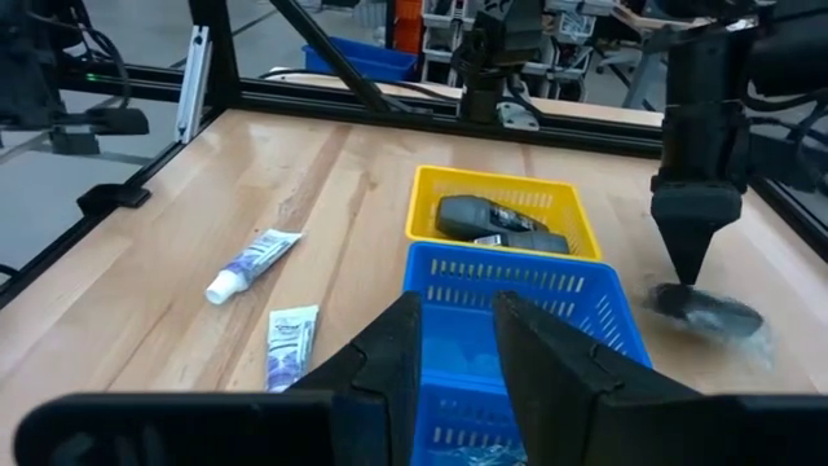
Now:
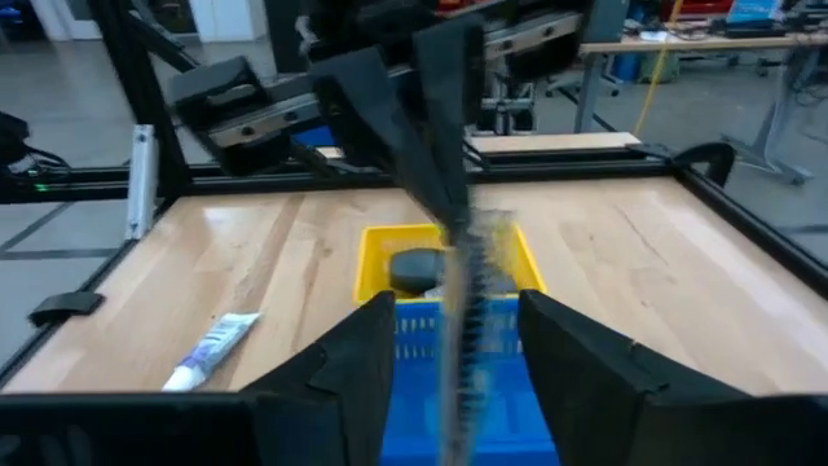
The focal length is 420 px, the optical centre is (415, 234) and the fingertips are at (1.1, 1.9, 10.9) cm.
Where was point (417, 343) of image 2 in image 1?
[460, 289]
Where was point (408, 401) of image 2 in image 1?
[444, 342]
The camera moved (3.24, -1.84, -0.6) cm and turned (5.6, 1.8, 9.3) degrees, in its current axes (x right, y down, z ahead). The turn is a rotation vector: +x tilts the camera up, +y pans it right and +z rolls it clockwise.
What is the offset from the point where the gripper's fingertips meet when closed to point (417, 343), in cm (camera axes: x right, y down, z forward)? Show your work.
Match in image 1: (460, 289)
Lens distortion: small
Without the rotation = (460, 289) rotated by (-5.6, -1.8, -9.3) degrees = (459, 324)
Disparity in x = 459 - 417 = 42 px
Pixels from centre = 459 - 415 = 44 px
Depth = (focal length * move right - pixels from centre * move ahead) / disparity = (420 * 3.24 - 44 * (-0.6)) / 42 = (1360.8 - (-26.4)) / 42 = 1387.2 / 42 = 33.0 cm
Right of the camera = (x - centre x) * depth / focal length = (417 - 415) * 33.0 / 420 = 0.2 cm
Down from the camera = (y - centre y) * depth / focal length = (343 - 234) * 33.0 / 420 = 8.6 cm
Offset = (right, down, depth) - fingertips = (0.2, 8.6, 33.0) - (1.1, 1.9, 10.9) = (-0.9, 6.7, 22.1) cm
If I closed now, would that point be between the fingertips? no
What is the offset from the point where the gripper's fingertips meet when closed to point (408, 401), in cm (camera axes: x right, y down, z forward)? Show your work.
Match in image 1: (444, 342)
Lens distortion: small
Without the rotation = (444, 342) rotated by (-5.6, -1.8, -9.3) degrees = (452, 381)
Disparity in x = 452 - 408 = 44 px
Pixels from centre = 452 - 415 = 37 px
Depth = (focal length * move right - pixels from centre * move ahead) / disparity = (420 * 3.24 - 37 * (-0.6)) / 44 = (1360.8 - (-22.2)) / 44 = 1383 / 44 = 31.4 cm
Right of the camera = (x - centre x) * depth / focal length = (408 - 415) * 31.4 / 420 = -0.5 cm
Down from the camera = (y - centre y) * depth / focal length = (401 - 234) * 31.4 / 420 = 12.5 cm
Offset = (right, down, depth) - fingertips = (-0.5, 12.5, 31.4) - (1.1, 1.9, 10.9) = (-1.6, 10.6, 20.5) cm
If I closed now, would that point be between the fingertips? no
